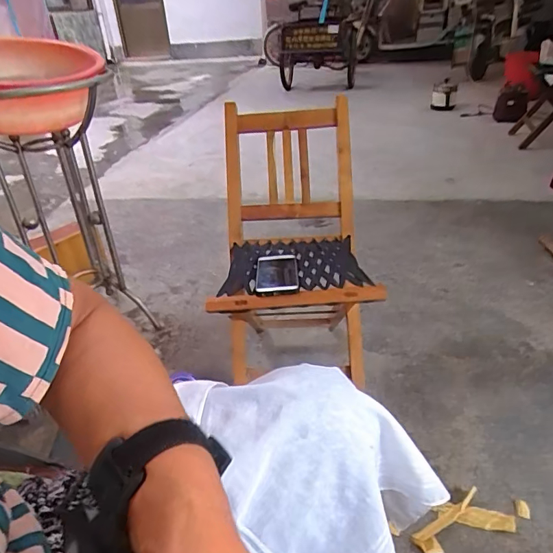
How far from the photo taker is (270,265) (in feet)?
2.921

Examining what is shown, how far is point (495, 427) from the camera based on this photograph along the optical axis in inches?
35.00

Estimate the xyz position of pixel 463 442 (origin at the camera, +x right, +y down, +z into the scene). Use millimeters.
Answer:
(368, 327, 873)

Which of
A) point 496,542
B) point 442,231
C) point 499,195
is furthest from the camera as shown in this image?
point 499,195

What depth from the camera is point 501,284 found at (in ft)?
4.277

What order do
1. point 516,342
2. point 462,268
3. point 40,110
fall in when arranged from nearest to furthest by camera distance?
point 40,110
point 516,342
point 462,268

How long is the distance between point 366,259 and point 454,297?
0.324m

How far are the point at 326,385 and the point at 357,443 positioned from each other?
0.054m

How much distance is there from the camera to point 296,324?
3.698 feet

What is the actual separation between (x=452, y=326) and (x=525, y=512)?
0.490 meters

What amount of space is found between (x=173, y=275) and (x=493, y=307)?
0.967m

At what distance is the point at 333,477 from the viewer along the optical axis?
372 millimetres

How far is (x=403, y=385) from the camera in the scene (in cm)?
101.9

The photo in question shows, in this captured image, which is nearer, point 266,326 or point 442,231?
point 266,326

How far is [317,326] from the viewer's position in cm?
112.4

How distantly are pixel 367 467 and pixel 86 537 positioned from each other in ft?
0.756

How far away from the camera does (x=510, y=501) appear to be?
2.520ft

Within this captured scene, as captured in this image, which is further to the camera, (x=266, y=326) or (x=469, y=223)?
(x=469, y=223)

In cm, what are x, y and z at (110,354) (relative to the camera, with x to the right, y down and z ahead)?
(-10.7, 5.0, 28.6)

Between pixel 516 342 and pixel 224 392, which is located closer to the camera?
pixel 224 392

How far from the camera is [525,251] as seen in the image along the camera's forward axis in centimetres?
145.4

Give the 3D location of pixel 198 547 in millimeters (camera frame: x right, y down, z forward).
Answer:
(-31, 108, 177)

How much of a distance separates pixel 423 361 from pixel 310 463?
2.553 ft
